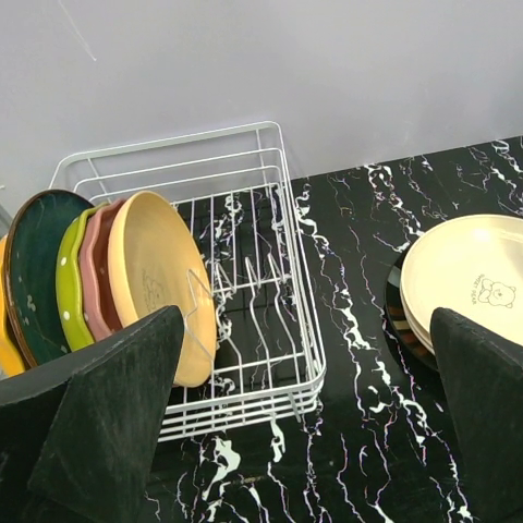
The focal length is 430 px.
Operator: To drag the yellow plate @ (4, 349) toward the middle of the image, which side of it do you hold, right or left?
Robot: right
Operator: Should a centred tool travel towards or away from the right side of the frame to grab the dark green plate @ (44, 218)?
Robot: away from
